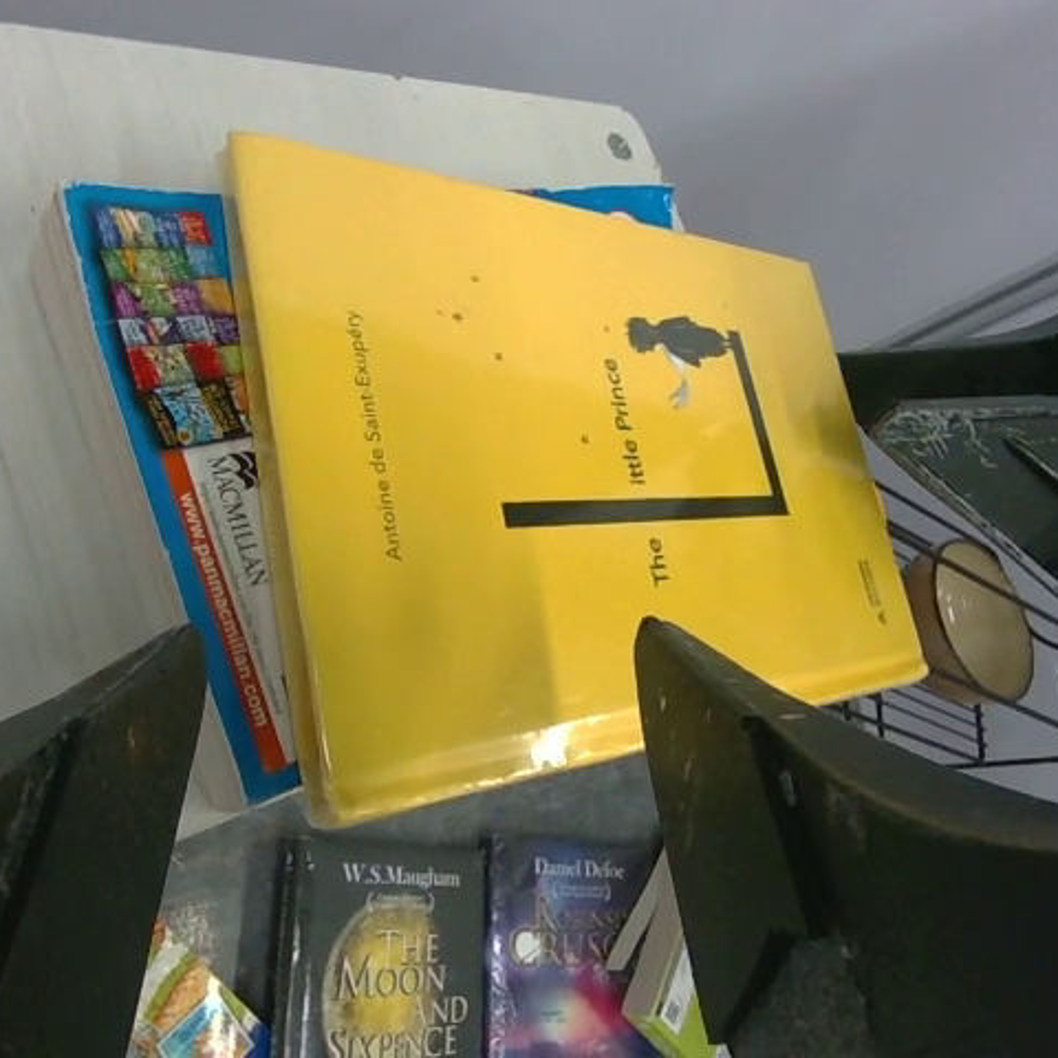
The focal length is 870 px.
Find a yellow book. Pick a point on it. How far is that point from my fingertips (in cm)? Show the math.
Where the fingertips would meet: at (419, 640), depth ~ 14.9 cm
Yellow book: at (552, 424), depth ~ 21.4 cm
Ahead = object depth - fingertip depth = 21.4 - 14.9 = 6.5 cm
Right of the fingertips ~ 3.2 cm
Down from the fingertips ~ -4.5 cm
Total distance = sqrt(ahead**2 + right**2 + down**2) = sqrt(6.5**2 + 3.2**2 + (-4.5)**2) = 8.5 cm
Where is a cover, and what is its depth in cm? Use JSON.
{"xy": [380, 964], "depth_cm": 50.8}
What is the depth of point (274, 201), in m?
0.189
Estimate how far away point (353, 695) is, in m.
0.166
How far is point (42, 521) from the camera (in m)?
0.180
